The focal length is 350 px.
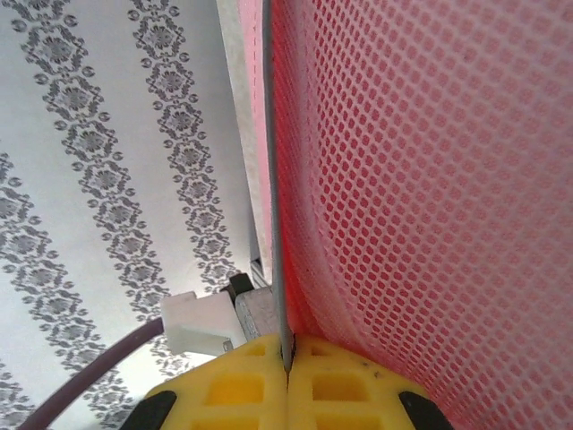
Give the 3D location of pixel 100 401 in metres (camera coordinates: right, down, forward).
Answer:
(-0.358, 0.352, 0.670)

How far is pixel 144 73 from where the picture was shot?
0.50 metres

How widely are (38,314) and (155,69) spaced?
0.42 meters

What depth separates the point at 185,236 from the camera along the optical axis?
0.63m

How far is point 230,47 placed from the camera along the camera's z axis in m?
0.47

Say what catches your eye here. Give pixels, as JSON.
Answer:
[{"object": "pink mesh", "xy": [430, 179]}]

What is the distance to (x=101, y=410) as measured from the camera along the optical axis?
2.224ft

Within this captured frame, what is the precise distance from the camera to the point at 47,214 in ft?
1.67

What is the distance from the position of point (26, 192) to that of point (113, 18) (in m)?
0.27

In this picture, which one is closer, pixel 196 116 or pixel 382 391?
pixel 382 391

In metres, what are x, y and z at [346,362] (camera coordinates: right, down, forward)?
(0.013, 0.030, 0.074)

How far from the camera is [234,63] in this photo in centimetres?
47.3

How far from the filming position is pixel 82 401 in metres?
0.65

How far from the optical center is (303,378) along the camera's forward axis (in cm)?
6.8

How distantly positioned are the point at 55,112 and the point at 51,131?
26 millimetres

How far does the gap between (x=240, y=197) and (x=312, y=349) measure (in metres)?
0.59

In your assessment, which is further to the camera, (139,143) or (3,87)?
(139,143)

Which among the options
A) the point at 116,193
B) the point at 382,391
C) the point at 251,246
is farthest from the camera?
the point at 251,246
